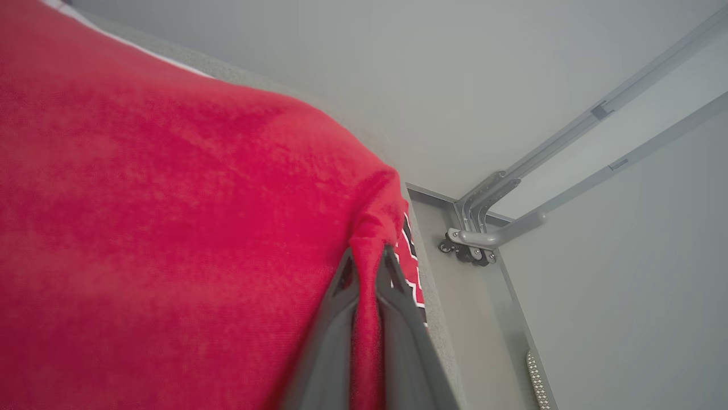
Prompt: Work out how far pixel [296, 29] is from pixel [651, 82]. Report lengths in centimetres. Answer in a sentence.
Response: The Euclidean distance from pixel [296, 29] to pixel [651, 82] measures 73.0cm.

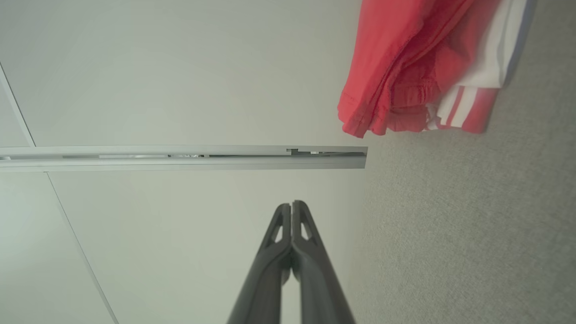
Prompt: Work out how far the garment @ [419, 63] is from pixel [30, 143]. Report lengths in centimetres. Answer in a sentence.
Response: The Euclidean distance from the garment @ [419, 63] to pixel [30, 143] measures 100.6cm.

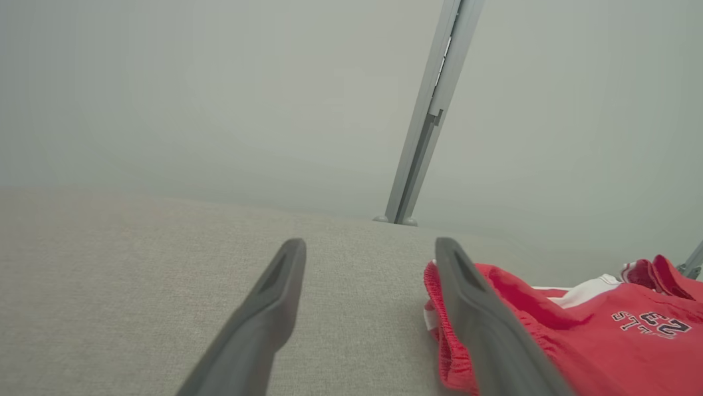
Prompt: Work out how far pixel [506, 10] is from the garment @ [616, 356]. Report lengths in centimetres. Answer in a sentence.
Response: The Euclidean distance from pixel [506, 10] to the garment @ [616, 356] measures 61.6cm.

